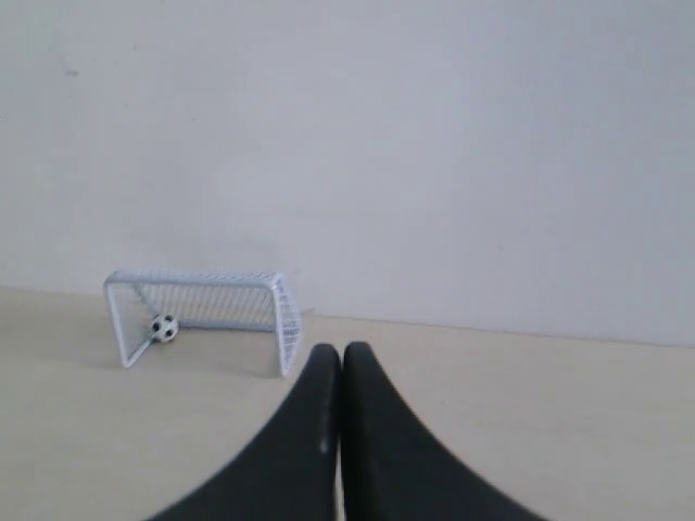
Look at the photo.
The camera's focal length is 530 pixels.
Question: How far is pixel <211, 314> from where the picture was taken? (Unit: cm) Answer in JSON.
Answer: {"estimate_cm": 73.2}

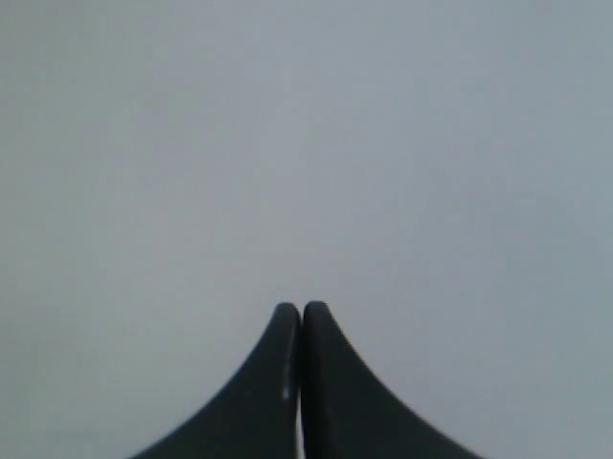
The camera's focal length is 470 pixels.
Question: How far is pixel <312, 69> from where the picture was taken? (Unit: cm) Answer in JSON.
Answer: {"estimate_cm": 46.3}

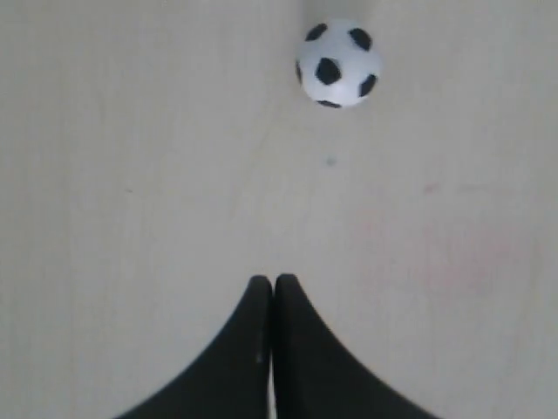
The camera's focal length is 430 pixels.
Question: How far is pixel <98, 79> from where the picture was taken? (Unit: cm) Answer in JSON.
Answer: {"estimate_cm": 19.0}

